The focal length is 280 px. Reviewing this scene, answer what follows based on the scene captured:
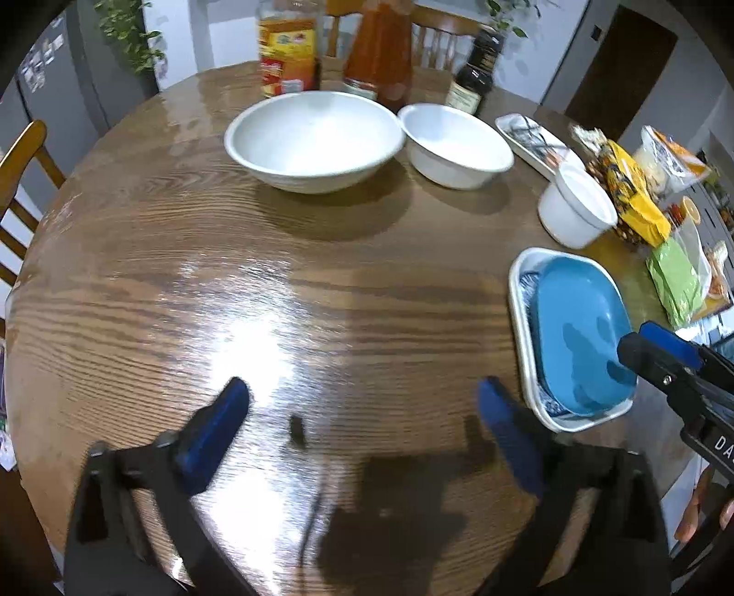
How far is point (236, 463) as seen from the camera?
0.131 meters

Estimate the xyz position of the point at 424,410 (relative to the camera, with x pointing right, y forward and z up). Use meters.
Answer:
(0.034, 0.160, -0.067)

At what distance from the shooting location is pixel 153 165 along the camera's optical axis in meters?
0.226

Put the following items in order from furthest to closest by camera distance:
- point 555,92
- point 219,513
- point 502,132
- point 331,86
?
point 555,92 → point 331,86 → point 502,132 → point 219,513

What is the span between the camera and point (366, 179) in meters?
0.238

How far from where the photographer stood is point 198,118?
271 mm

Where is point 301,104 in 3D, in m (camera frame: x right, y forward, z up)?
(-0.063, 0.213, 0.183)

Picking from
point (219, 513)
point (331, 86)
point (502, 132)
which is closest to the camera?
point (219, 513)

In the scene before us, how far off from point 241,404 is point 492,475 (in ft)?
0.516

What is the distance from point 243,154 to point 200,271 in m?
0.095

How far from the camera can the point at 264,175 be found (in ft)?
0.522

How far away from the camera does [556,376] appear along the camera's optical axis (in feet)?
0.543

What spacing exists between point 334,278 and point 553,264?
169mm

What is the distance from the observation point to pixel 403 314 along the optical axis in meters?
0.185

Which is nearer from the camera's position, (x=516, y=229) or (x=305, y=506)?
(x=305, y=506)

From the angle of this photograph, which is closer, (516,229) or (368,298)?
(368,298)

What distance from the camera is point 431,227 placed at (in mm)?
222

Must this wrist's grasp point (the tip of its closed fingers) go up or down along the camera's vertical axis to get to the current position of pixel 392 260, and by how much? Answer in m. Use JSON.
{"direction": "up", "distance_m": 0.064}

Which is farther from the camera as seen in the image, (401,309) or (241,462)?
(401,309)

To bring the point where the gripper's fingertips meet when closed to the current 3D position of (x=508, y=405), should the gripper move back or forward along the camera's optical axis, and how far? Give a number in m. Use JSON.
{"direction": "back", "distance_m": 0.045}

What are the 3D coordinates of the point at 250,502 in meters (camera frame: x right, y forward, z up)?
(-0.069, 0.121, -0.118)

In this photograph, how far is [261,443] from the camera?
0.456 ft

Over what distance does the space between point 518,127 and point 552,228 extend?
20.4 centimetres

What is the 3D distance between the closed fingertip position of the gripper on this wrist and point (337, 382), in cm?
3.8

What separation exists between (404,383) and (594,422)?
14.6 centimetres

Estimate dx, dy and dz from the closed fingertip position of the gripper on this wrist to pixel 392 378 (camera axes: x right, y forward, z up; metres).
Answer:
(0.015, 0.036, -0.013)

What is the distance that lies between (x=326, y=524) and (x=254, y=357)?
4.38 inches
